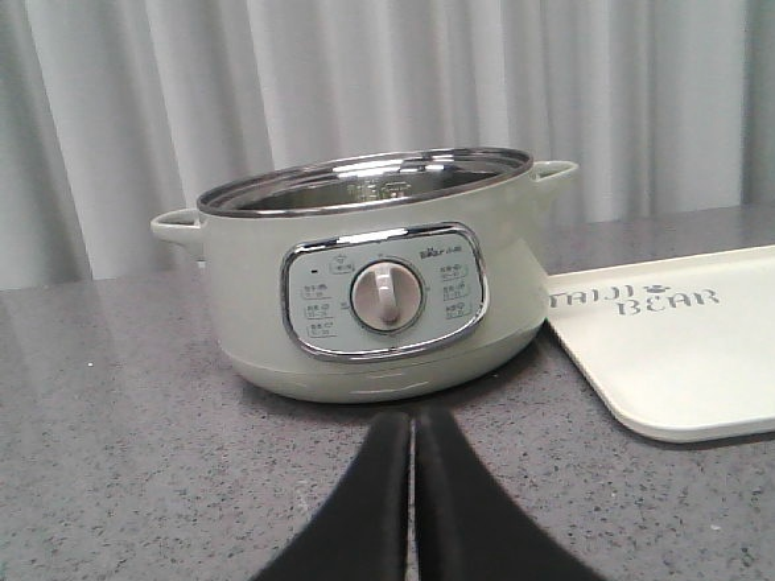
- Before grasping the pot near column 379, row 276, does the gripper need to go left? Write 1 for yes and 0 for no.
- 1
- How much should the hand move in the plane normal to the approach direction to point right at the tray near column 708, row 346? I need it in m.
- 0.198 m right, 0.118 m down.
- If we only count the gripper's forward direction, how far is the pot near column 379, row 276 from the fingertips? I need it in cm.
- 22.9 cm.
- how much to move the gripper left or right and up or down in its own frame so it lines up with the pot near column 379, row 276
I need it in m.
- 0.011 m left, 0.050 m down.
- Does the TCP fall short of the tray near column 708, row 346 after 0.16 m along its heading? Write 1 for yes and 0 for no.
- 1
